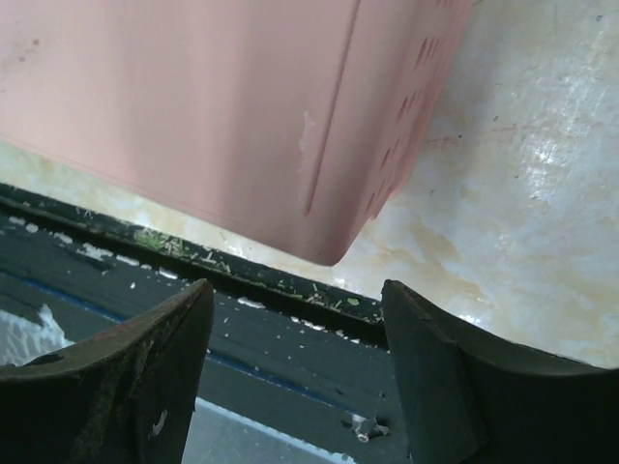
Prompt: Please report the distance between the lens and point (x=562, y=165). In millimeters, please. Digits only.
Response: 150

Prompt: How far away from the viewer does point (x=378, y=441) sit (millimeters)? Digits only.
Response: 256

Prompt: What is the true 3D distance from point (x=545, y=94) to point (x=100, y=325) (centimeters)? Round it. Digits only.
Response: 34

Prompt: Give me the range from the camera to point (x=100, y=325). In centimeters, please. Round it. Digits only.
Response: 31

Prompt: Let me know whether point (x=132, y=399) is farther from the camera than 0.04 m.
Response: yes

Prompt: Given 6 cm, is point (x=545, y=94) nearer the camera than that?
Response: no

